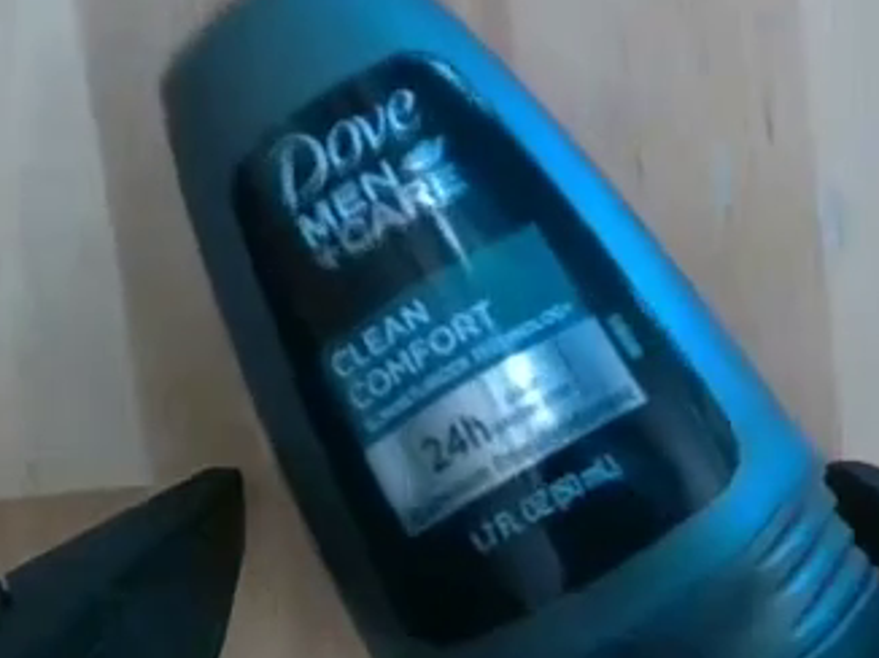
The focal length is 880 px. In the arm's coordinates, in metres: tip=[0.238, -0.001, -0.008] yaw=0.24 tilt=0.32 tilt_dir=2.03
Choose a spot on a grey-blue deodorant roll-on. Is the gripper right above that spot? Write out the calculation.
Grey-blue deodorant roll-on: pixel (516, 386)
Spot straight below the gripper: (552, 494)
Offset right in the picture ≈ -0.003 m
Offset up in the picture ≈ 0.016 m
Picture right, in the arm's axes = (cos(yaw), sin(yaw)) = (cos(0.24), sin(0.24)) = (0.971, 0.238)
Picture up, in the arm's axes = (-sin(yaw), cos(yaw)) = (-0.238, 0.971)
Move = offset right * picture right + offset up * picture up = -0.003 * (0.971, 0.238) + 0.016 * (-0.238, 0.971) = (-0.007, 0.015) m
New position = tip + move = (0.238, -0.001) + (-0.007, 0.015) = (0.231, 0.014) m
Distance to move = sqrt((-0.007)^2 + 0.015^2) = 0.017 m
Lined up (within 0.02 m)? 0.017 < 0.02, so yes
